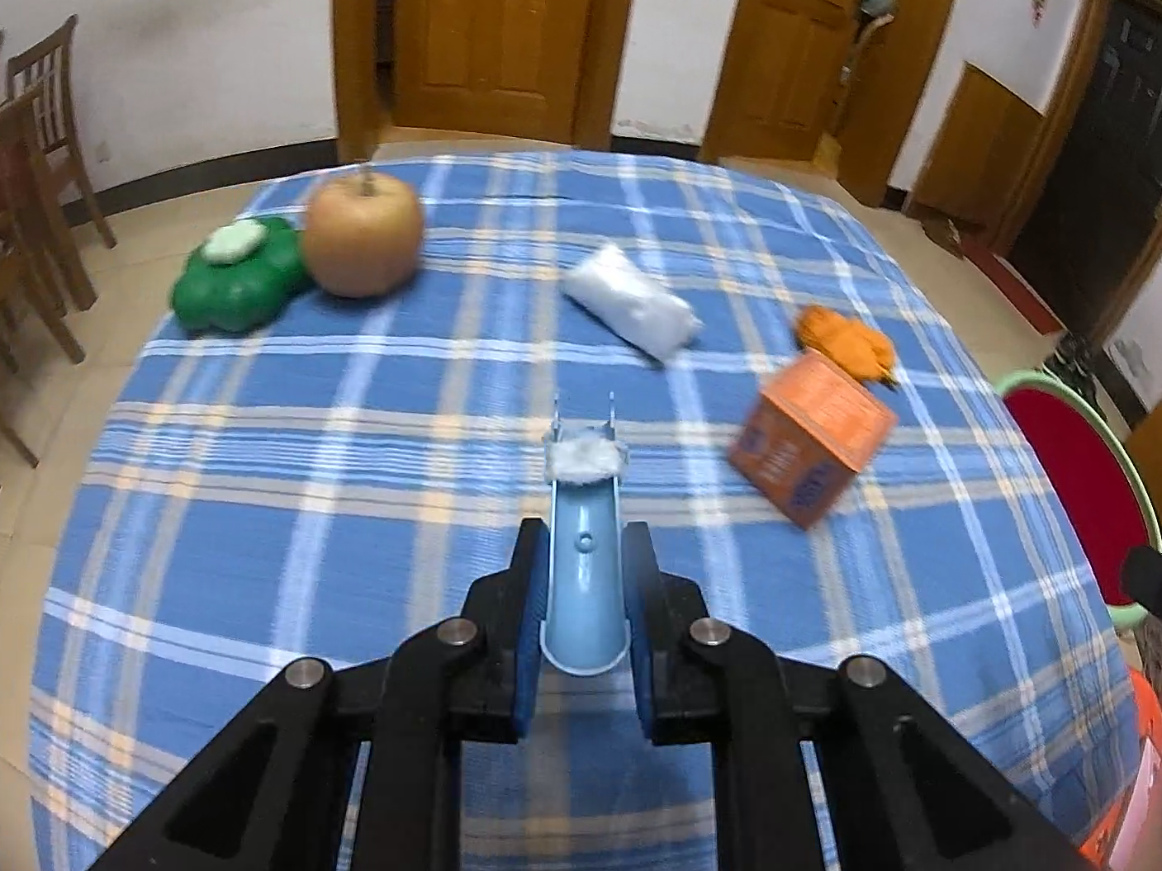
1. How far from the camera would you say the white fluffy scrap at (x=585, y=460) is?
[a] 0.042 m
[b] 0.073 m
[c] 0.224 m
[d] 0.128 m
d
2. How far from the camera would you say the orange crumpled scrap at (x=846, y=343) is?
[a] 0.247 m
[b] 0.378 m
a
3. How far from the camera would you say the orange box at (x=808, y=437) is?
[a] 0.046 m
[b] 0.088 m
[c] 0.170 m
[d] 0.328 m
c
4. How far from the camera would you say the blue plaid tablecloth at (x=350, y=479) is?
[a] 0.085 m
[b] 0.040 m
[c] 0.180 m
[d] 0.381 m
c
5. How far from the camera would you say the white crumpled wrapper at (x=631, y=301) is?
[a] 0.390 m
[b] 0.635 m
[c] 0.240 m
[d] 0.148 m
c
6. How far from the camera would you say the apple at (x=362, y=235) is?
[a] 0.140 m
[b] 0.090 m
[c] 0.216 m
c
